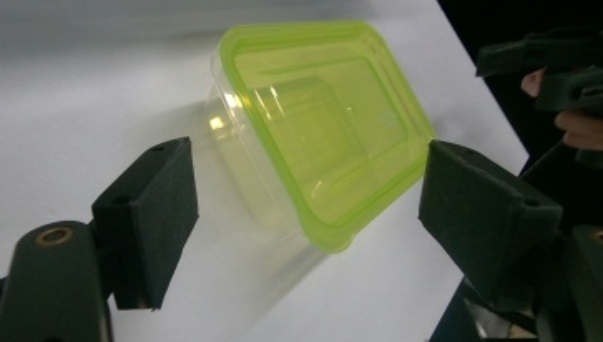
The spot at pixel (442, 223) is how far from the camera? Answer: 3.9 inches.
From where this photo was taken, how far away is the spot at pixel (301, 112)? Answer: 7.1 inches.
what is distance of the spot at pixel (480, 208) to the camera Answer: 3.3 inches.
